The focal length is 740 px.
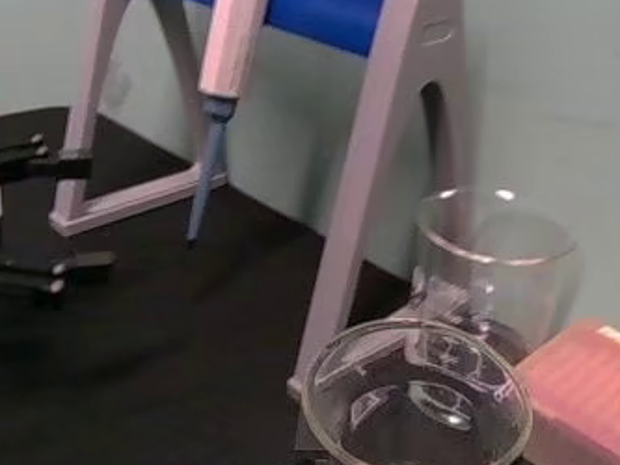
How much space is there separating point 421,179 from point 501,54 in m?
0.119

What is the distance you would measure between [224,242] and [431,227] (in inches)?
8.87

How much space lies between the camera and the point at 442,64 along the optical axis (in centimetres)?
40.4

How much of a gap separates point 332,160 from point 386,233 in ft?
0.255

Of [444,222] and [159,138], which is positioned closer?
[444,222]

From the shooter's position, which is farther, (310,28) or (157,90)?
(157,90)

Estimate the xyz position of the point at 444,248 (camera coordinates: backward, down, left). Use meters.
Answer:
(-0.397, 0.008, -0.074)

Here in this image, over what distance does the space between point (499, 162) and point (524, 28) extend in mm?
91

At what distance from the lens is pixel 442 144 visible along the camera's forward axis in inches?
17.71

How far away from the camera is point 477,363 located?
0.528 ft

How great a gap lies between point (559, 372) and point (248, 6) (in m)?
0.278

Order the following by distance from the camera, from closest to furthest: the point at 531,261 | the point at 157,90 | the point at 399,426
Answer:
the point at 399,426
the point at 531,261
the point at 157,90

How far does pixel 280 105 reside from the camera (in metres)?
0.634

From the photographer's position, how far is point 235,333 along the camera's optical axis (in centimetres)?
51.1

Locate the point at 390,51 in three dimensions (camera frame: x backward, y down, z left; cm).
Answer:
(-37.9, -9.6, -4.2)

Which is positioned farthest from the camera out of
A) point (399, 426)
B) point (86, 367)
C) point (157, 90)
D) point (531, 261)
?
point (157, 90)

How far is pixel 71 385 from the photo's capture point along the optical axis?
0.456m

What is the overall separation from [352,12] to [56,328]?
0.286 meters

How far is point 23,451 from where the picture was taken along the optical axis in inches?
16.12

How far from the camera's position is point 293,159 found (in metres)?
0.644

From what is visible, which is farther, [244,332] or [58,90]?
[58,90]

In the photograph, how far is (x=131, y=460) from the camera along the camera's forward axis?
407 millimetres

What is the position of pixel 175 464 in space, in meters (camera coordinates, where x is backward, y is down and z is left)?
(-0.407, 0.124, 0.071)
